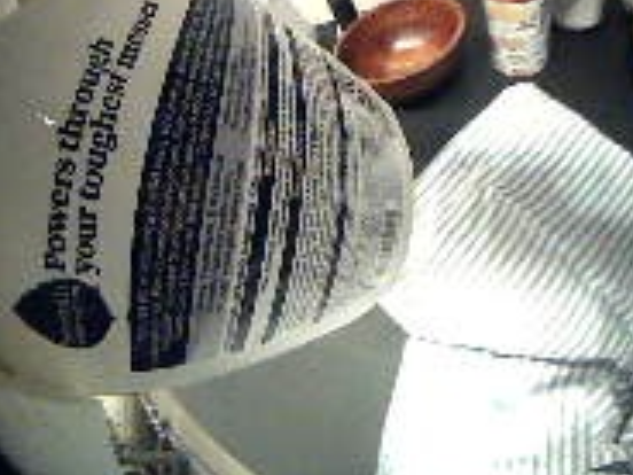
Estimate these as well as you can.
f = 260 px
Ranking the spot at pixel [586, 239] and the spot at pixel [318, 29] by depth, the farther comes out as the spot at pixel [318, 29].
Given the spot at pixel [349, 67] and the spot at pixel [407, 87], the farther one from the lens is the spot at pixel [349, 67].
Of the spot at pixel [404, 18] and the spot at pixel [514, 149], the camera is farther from the spot at pixel [404, 18].
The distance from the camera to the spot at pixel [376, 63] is 12 inches.
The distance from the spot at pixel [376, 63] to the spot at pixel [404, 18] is 3 inches.
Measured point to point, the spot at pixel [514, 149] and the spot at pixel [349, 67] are 10 inches apart.
